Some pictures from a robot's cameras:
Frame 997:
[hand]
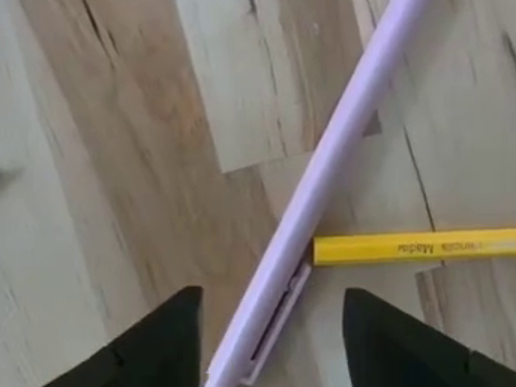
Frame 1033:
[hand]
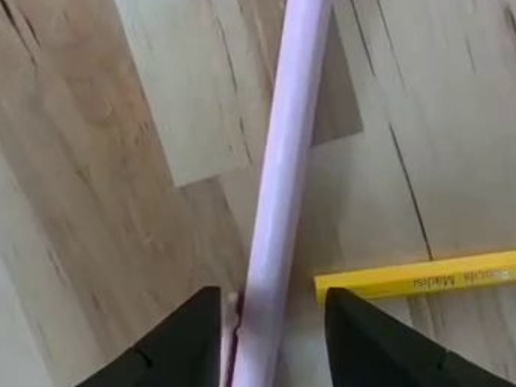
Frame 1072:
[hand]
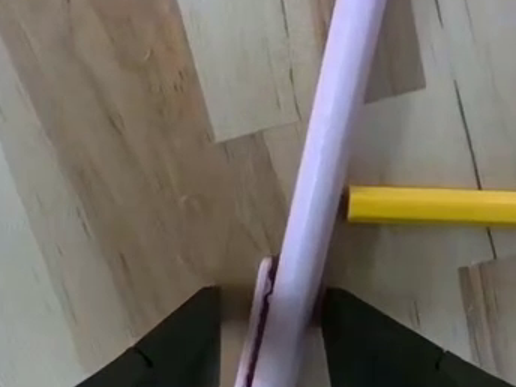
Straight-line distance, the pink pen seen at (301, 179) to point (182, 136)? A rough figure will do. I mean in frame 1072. Roughly 3 centimeters.
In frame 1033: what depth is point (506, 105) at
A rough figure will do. Point (506, 105) sits about 11 centimeters away.
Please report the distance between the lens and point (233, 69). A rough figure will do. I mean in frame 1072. It's about 10 centimeters away.
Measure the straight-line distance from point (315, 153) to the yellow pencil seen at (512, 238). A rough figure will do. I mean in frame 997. 6 centimeters
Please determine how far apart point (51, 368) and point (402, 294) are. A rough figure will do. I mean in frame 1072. The distance is about 8 centimeters.
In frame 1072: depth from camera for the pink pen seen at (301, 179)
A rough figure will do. It's roughly 10 centimeters from the lens.
